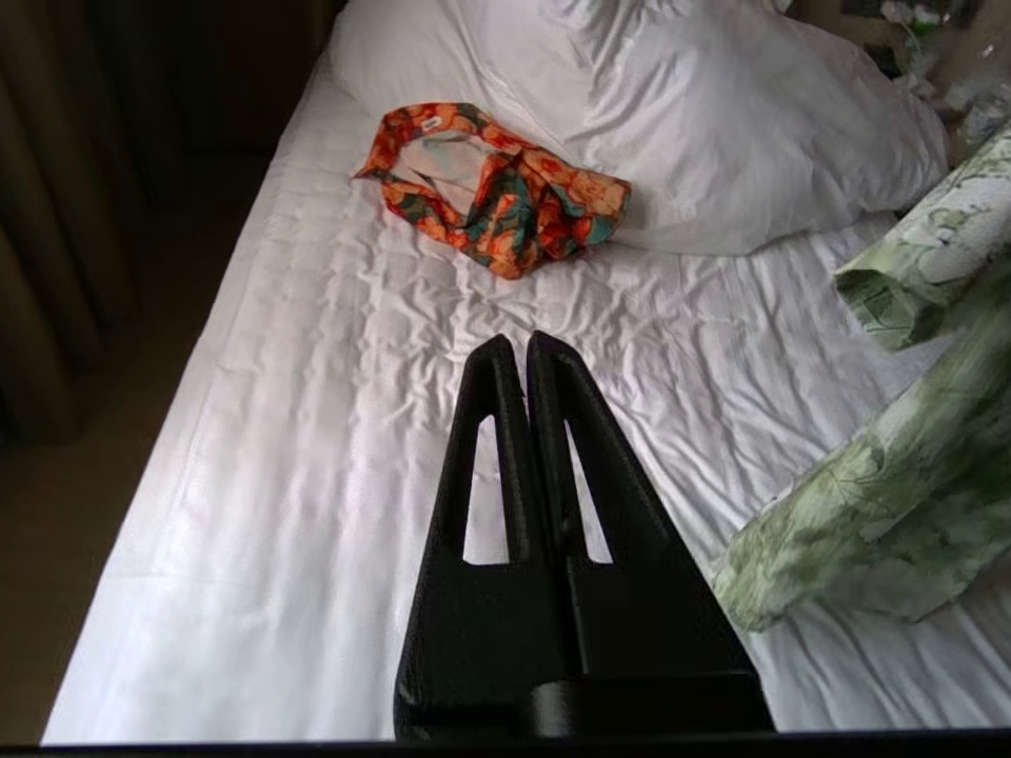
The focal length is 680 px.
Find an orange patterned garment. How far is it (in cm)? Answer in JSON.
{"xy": [480, 187], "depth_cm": 102.6}
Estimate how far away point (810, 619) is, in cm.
72.0
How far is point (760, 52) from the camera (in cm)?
105.9
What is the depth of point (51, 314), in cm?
128.0
